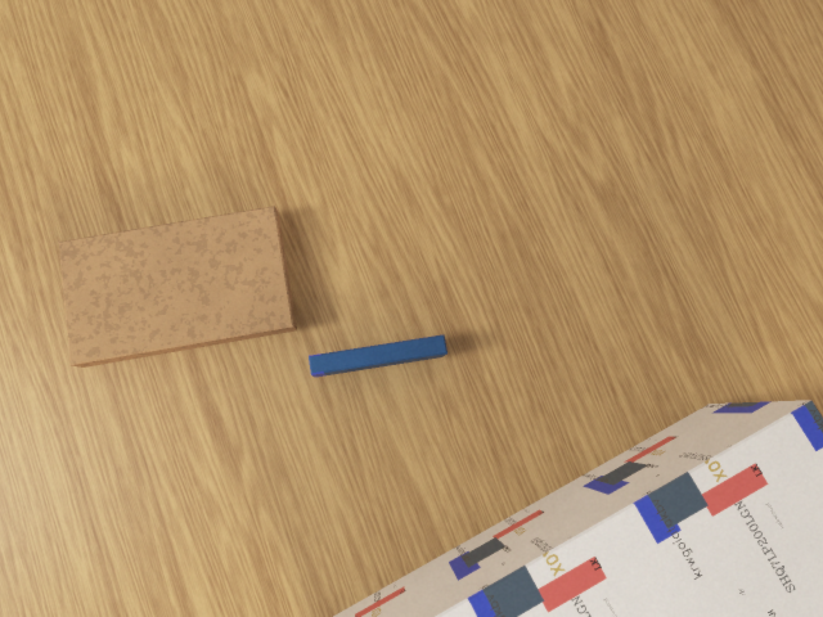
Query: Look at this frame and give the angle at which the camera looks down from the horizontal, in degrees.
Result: 80
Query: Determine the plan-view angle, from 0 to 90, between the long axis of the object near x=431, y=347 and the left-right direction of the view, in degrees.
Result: 10
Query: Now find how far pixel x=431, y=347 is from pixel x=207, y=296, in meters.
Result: 0.11
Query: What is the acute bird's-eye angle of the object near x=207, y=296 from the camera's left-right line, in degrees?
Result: 11
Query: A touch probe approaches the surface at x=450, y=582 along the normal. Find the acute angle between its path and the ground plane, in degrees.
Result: 0
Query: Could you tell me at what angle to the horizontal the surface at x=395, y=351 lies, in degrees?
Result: 0
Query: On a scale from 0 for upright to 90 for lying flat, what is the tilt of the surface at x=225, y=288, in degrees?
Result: 90
